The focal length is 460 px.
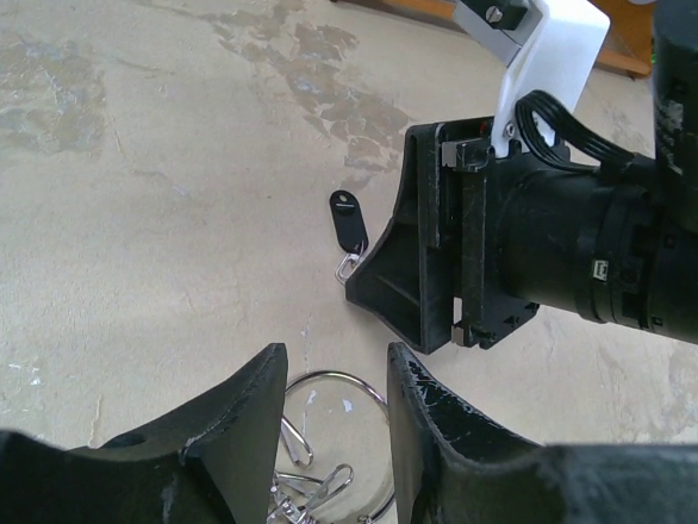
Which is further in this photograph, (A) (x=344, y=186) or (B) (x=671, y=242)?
(A) (x=344, y=186)

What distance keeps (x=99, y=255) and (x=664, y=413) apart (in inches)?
17.19

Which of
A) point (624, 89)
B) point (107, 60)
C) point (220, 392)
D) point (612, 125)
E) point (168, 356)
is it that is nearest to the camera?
point (220, 392)

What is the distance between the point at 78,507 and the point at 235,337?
0.213 m

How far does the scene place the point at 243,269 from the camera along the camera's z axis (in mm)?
269

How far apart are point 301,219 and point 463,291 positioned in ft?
0.459

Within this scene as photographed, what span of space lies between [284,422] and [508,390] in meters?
0.162

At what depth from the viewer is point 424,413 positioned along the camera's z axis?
0.297ft

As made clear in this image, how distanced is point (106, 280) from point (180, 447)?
0.192 metres

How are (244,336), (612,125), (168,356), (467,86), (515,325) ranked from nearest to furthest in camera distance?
(515,325) < (168,356) < (244,336) < (467,86) < (612,125)

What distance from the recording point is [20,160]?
0.241 meters

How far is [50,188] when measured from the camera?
24.2 centimetres

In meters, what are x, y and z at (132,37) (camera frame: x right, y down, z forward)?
(-0.140, -0.145, 0.305)

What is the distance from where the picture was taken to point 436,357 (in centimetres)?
30.1

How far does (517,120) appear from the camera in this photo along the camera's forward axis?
0.180 metres

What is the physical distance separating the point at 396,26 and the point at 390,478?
391 mm

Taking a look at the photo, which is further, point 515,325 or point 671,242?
point 515,325

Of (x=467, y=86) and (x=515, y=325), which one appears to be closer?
(x=515, y=325)

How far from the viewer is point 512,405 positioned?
12.24 inches

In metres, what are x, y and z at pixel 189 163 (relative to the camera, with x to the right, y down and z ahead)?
(-0.096, -0.059, 0.283)

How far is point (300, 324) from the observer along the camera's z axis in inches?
10.62

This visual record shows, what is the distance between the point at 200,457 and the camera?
2.46 inches

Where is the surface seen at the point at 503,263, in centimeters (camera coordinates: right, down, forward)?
(6.2, 0.1, 18.6)
